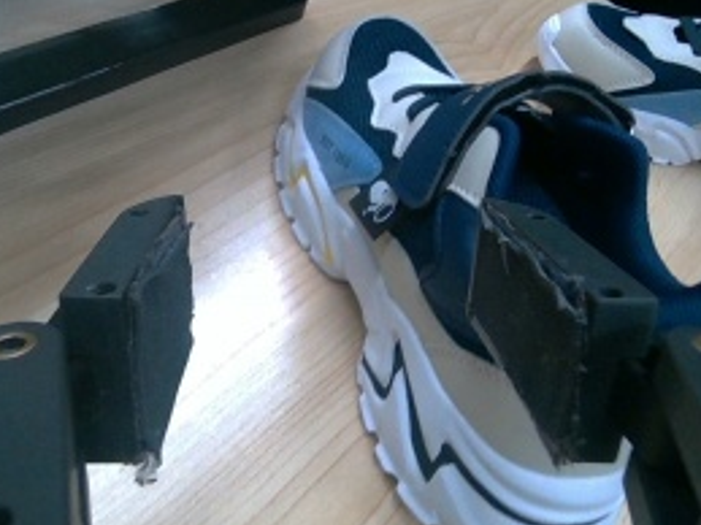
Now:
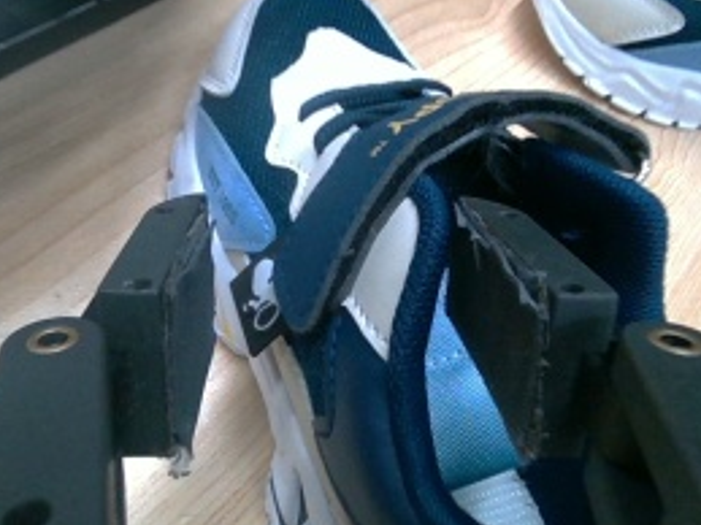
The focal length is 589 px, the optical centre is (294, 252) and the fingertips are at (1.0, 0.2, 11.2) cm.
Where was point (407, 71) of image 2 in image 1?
[460, 83]
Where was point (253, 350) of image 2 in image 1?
[374, 235]
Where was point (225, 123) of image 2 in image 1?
[336, 105]
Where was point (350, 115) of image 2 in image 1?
[430, 97]
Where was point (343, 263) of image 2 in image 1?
[449, 161]
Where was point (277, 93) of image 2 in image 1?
[373, 87]
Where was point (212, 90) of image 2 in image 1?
[322, 86]
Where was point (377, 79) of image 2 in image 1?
[441, 82]
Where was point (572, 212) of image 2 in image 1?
[588, 158]
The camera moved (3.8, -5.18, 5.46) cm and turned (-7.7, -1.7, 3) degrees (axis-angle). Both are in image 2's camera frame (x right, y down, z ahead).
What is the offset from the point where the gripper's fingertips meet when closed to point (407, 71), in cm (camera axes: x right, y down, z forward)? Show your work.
In image 1: (460, 83)
Lens distortion: small
Without the rotation = (460, 83) rotated by (7.7, 1.7, -3) degrees = (476, -18)
Shift in y = -18 - 71 = -89 px
Pixels from centre = -18 - 252 = -270 px
Depth = (focal length * move down - pixels from centre * move ahead) / shift = (589 * (-5.18) - (-270) * 5.46) / (-89) = (-3051.02 - (-1474.2)) / (-89) = -1576.82 / (-89) = 17.7 cm
Right of the camera = (x - centre x) * depth / focal length = (407 - 294) * 17.7 / 589 = 3.4 cm
Down from the camera = (y - centre y) * depth / focal length = (71 - 252) * 17.7 / 589 = -5.4 cm
Offset = (right, down, depth) - fingertips = (3.4, -5.4, 17.7) - (1.0, 0.2, 11.2) = (2.4, -5.6, 6.5) cm
Between the fingers? no
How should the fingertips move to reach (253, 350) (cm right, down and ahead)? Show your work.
In image 1: (374, 235)
Lens distortion: small
Without the rotation = (374, 235) rotated by (7.7, 1.7, -3) degrees = (390, 150)
Shift in y = 150 - 350 = -200 px
Pixels from centre = 150 - 252 = -102 px
Depth = (focal length * move down - pixels from centre * move ahead) / shift = (589 * (-5.18) - (-102) * 5.46) / (-200) = (-3051.02 - (-556.92)) / (-200) = -2494.1 / (-200) = 12.5 cm
Right of the camera = (x - centre x) * depth / focal length = (253 - 294) * 12.5 / 589 = -0.9 cm
Down from the camera = (y - centre y) * depth / focal length = (350 - 252) * 12.5 / 589 = 2.1 cm
Offset = (right, down, depth) - fingertips = (-0.9, 2.1, 12.5) - (1.0, 0.2, 11.2) = (-1.9, 1.9, 1.3) cm
Between the fingers? no
